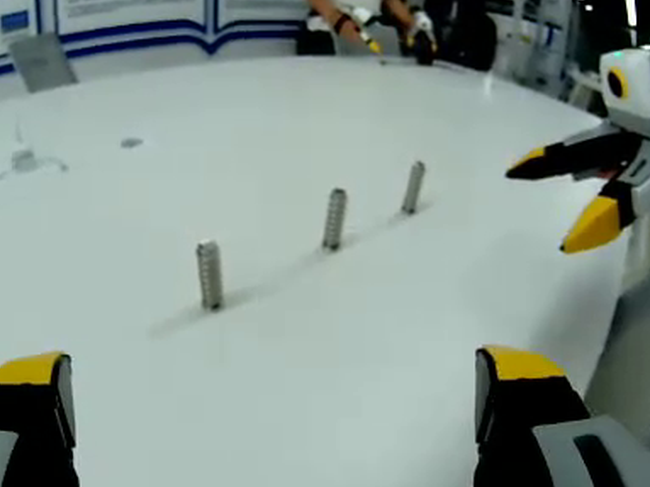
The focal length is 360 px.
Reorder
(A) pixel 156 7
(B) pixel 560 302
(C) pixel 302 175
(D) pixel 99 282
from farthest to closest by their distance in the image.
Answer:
1. (A) pixel 156 7
2. (C) pixel 302 175
3. (B) pixel 560 302
4. (D) pixel 99 282

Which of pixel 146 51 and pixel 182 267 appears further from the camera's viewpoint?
pixel 146 51

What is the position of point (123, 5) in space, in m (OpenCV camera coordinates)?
(-1.123, -1.336, 1.477)

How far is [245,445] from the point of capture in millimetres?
178

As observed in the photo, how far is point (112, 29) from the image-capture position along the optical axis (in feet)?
5.00

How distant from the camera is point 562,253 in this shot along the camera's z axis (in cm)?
35.6

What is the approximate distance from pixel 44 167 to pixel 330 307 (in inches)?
16.61

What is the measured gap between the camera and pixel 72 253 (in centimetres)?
27.1

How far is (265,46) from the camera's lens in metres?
2.25

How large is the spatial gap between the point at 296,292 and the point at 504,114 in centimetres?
85.6

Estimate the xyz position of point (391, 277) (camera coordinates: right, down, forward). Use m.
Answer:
(0.057, 0.030, 0.307)

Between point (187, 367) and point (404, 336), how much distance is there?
15.2 cm

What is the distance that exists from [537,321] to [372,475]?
0.642 ft

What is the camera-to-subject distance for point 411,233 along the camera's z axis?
36.3cm

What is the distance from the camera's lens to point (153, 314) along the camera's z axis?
240 millimetres

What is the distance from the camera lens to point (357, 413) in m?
0.20

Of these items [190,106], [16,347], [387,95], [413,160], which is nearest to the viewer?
[16,347]

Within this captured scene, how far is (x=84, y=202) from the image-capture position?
0.33m

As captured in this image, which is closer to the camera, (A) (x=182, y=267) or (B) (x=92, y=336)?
(B) (x=92, y=336)

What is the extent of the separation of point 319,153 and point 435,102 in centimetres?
50.1

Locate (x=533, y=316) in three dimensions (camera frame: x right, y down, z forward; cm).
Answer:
(18.7, 7.1, 27.9)

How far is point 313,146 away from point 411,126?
0.784 ft

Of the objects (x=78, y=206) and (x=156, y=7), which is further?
(x=156, y=7)
